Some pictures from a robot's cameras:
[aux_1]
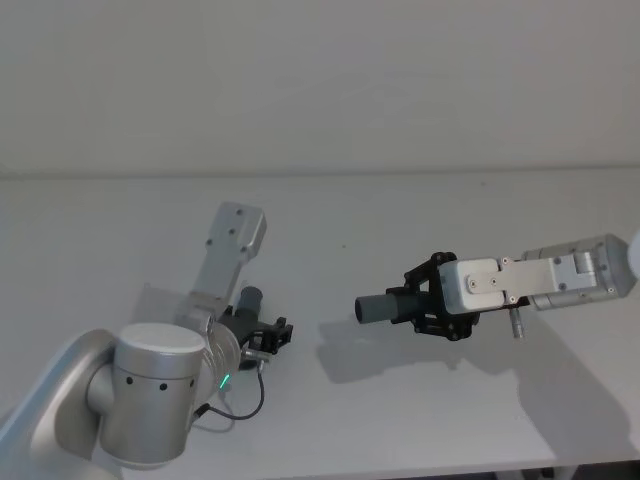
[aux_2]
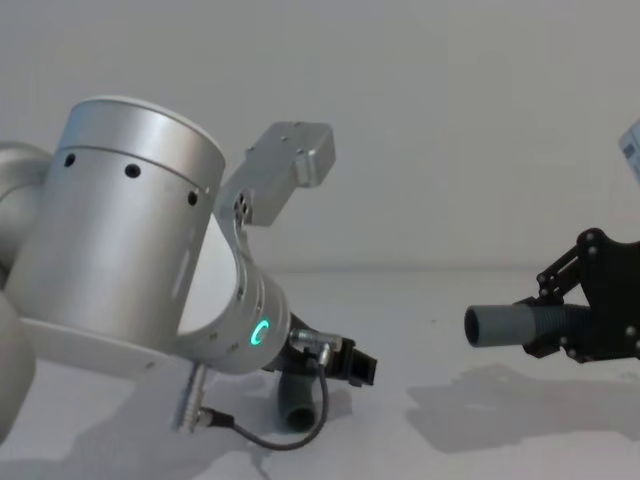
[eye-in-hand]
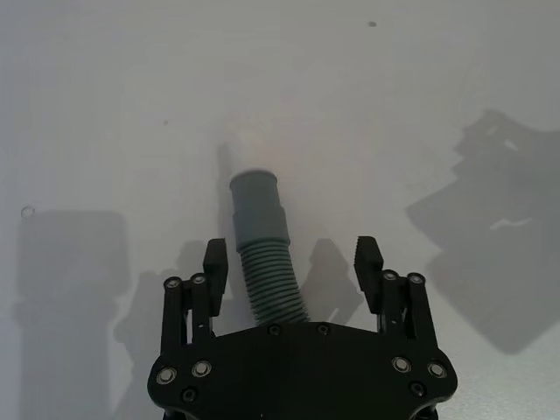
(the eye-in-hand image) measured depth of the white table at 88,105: 0.207 meters
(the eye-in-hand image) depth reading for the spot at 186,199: 0.190 meters
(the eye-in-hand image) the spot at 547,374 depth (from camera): 0.171 meters
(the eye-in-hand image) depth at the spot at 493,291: 0.180 meters
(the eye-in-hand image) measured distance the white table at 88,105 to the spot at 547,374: 0.291 meters
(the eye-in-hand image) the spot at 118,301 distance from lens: 0.167 meters
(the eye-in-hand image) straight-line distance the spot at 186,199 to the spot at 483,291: 0.166 meters
